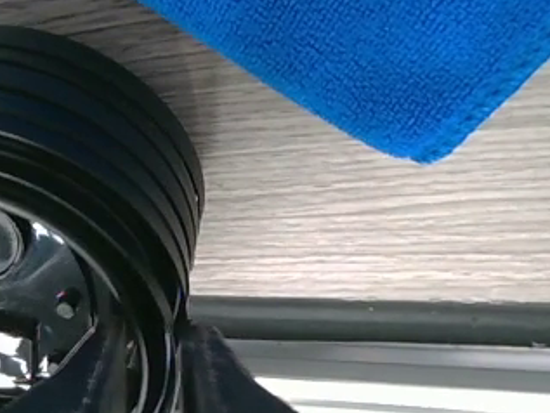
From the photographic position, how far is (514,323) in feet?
0.765

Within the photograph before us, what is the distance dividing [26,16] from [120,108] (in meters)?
0.044

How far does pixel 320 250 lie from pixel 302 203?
0.71 inches

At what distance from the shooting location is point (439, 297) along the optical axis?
0.208m

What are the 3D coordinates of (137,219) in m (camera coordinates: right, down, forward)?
(-0.027, 0.003, 0.130)

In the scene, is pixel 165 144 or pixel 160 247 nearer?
pixel 160 247

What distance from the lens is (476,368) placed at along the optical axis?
23.9 cm

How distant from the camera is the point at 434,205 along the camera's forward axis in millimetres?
187

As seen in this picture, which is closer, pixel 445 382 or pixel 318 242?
pixel 318 242

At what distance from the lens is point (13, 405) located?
88mm

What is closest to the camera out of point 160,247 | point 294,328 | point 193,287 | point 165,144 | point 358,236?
point 160,247

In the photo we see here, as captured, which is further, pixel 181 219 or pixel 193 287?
pixel 193 287

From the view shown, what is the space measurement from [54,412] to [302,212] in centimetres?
11.7

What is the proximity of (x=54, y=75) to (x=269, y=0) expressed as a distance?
0.046m

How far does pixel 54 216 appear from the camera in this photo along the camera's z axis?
119mm

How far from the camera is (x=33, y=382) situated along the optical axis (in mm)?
150

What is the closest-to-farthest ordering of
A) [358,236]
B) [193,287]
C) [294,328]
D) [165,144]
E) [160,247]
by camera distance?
[160,247], [165,144], [358,236], [193,287], [294,328]

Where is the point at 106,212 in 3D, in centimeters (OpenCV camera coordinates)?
(-3.2, 0.1, 12.5)

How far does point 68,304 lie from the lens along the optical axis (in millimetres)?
141

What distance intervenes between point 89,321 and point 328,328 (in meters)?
0.123

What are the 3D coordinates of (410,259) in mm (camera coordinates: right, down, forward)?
(38, 15, 200)

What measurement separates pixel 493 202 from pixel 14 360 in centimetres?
12.5

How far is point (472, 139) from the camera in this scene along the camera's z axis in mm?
172
